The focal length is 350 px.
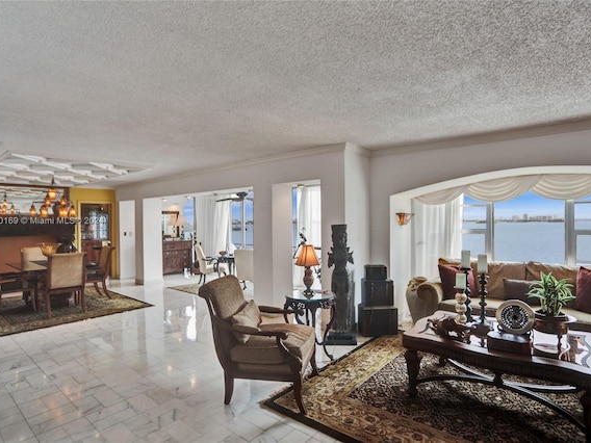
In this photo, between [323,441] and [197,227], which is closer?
[323,441]

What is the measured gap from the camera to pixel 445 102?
114 inches

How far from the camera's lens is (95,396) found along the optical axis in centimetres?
288

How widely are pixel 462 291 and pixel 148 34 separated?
3187 mm

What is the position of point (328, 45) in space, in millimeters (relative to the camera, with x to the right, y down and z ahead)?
(185, -988, 1941)

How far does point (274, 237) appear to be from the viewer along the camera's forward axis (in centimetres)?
527

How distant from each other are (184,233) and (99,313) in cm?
505

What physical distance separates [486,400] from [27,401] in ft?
12.0

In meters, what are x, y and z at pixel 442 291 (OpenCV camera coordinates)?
(1.84, 0.88, 4.30)

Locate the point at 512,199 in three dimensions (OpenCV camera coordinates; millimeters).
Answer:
(2858, -295, 4501)

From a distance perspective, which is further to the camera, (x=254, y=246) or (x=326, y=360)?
(x=254, y=246)

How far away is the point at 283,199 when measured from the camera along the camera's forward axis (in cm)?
532

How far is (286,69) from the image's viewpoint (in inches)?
88.8

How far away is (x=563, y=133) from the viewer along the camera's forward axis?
11.6ft

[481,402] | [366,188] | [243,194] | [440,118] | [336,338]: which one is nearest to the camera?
[481,402]

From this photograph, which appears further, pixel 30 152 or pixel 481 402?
pixel 30 152

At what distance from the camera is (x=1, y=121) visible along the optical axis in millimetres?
3324

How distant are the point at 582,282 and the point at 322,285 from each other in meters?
2.93

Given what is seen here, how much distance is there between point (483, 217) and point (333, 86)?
3.62 meters

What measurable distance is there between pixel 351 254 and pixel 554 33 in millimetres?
2906

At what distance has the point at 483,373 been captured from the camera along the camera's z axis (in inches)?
126

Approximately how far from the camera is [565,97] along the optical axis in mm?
2767

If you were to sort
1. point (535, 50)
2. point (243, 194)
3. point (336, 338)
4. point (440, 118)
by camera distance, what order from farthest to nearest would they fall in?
point (243, 194) → point (336, 338) → point (440, 118) → point (535, 50)
